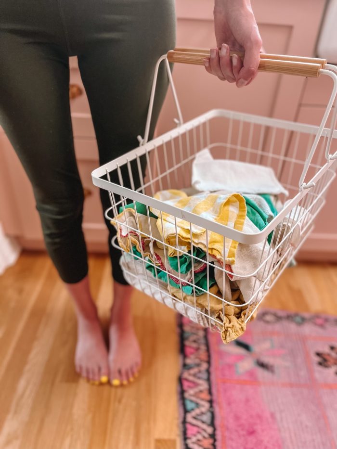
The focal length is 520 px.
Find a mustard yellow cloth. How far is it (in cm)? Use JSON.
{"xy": [206, 210], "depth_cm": 91.3}
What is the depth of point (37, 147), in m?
0.978
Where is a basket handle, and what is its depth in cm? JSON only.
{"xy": [264, 61], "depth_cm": 83.7}
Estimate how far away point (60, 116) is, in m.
0.983
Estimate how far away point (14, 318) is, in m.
1.403
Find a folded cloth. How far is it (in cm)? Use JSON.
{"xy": [232, 176], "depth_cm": 110.4}
